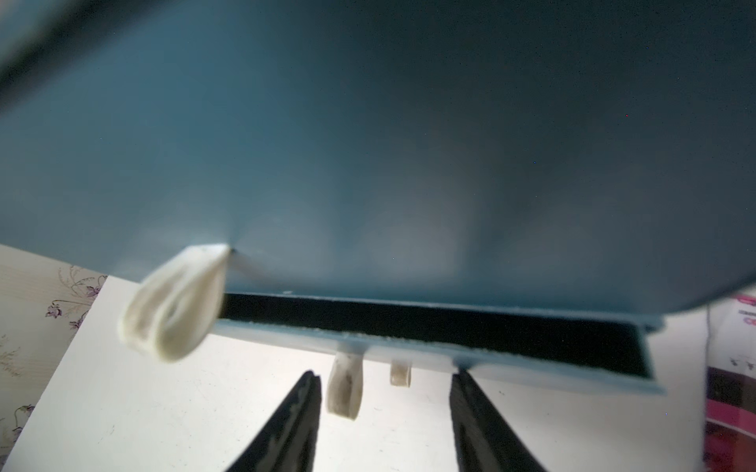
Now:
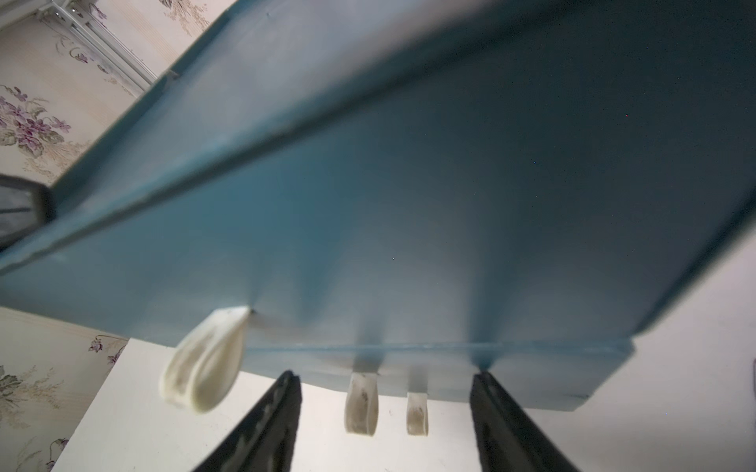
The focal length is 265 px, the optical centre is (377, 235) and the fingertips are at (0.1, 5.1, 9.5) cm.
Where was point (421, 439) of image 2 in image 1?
[404, 390]
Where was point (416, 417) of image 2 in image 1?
[400, 369]
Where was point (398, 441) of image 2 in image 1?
[381, 395]
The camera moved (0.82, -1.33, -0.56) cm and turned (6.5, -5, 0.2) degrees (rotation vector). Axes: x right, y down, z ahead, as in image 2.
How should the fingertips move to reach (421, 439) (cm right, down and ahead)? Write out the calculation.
Same point in image 1: (404, 390)
Lens distortion: small, but non-square pixels can throw off triangulation
Depth by eye: about 19.4 cm
Right of the camera: about 3.2 cm
Down from the camera: about 14.0 cm
From the fingertips = (right, down, depth) - fingertips = (3.2, 14.0, 19.4) - (0.1, 5.1, 9.5) = (3.1, 8.9, 9.9) cm
Between the fingers? no
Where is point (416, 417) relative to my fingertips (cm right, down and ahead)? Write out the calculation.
Same point in image 1: (400, 369)
Lens distortion: small, but non-square pixels can throw off triangulation
Depth by eye: about 16.3 cm
Right of the camera: about 2.4 cm
Down from the camera: about 10.5 cm
From the fingertips = (right, down, depth) - fingertips = (2.4, 10.5, 16.3) - (0.1, 5.1, 9.5) = (2.3, 5.4, 6.8) cm
Between the fingers? no
